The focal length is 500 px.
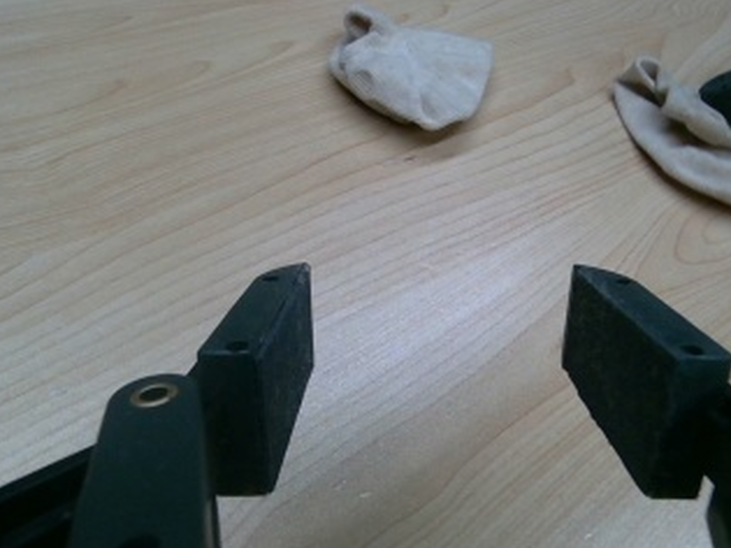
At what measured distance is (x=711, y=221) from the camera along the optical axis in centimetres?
21.8

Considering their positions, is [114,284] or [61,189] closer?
[114,284]

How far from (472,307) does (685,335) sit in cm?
10.7

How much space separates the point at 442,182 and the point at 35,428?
6.64 inches

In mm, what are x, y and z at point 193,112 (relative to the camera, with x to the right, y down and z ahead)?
(-79, -75, 235)

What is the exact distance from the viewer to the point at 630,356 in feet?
0.256

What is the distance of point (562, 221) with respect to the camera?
21.1cm

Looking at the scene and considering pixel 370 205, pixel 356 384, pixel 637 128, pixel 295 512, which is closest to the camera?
pixel 295 512

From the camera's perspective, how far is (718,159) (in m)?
0.236

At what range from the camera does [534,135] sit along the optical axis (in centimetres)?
24.7

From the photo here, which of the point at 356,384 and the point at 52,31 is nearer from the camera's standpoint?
the point at 356,384

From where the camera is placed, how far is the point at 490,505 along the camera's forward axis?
0.450 feet

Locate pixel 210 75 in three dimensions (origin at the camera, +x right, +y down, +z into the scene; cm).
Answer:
(-7.8, -10.0, 25.7)

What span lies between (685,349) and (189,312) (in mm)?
144

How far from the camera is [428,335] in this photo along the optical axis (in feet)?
0.557

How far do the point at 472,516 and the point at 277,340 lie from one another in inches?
3.54

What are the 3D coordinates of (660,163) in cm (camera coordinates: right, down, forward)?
(14.6, -5.4, 24.0)

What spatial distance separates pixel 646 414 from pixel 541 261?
12.7cm

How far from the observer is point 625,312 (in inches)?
3.15

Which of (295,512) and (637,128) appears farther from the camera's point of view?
(637,128)

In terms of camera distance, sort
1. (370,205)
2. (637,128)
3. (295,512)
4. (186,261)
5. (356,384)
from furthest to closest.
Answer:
(637,128) > (370,205) > (186,261) > (356,384) > (295,512)

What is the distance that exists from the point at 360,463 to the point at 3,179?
0.175 meters

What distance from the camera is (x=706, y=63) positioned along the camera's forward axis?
0.312 m
